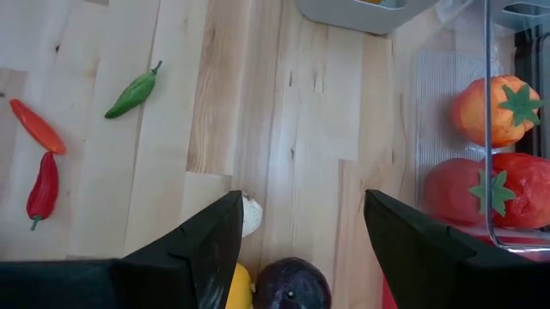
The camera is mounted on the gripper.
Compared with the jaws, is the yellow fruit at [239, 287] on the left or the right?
My answer: left.
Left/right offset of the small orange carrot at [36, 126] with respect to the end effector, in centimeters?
Around 20.8 centimeters left.
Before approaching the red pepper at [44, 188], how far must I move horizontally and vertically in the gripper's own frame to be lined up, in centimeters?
To line the gripper up with the red pepper at [44, 188] in its own frame, it should move 20.0 centimeters left and 4.8 centimeters down.
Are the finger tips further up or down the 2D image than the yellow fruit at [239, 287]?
In the 2D image, the finger tips appear further up.
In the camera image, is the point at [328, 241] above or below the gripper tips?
In the camera image, the point at [328, 241] is below the gripper tips.
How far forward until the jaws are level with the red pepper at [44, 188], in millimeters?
Looks like 104 millimeters.
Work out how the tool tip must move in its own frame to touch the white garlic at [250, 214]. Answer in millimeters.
In the end effector's own frame, reaching the white garlic at [250, 214] takes a move of 33 millimeters left, 72 millimeters down and 105 millimeters forward.
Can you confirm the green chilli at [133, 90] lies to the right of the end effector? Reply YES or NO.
NO
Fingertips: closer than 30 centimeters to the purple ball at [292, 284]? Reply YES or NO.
YES
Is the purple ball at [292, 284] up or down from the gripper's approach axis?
To aim directly at the purple ball at [292, 284], the end effector must shift, in its own frame, down.
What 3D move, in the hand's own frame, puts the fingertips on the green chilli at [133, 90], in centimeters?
Shift 13.8 centimeters left, 2.3 centimeters up and 15.5 centimeters forward.
